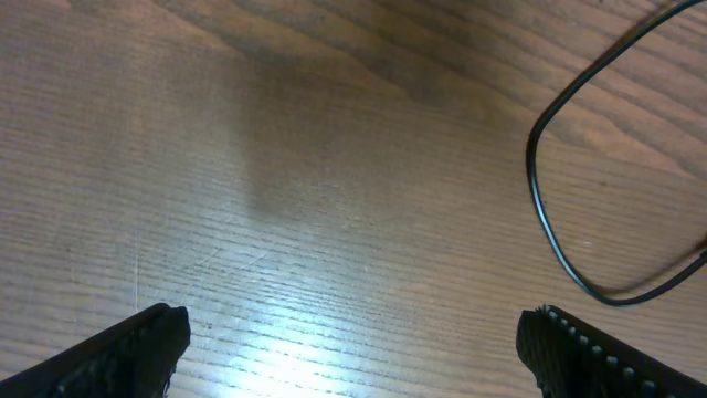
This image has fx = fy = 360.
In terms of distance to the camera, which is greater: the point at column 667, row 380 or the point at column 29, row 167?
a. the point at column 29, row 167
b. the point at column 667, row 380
a.
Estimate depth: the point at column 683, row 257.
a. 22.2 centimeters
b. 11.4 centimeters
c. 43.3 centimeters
a.
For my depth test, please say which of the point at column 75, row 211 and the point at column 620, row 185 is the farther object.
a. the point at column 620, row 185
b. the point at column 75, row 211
a.
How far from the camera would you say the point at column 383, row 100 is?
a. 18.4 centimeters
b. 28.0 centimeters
a.
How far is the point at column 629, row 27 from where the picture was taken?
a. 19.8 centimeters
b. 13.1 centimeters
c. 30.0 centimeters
a.
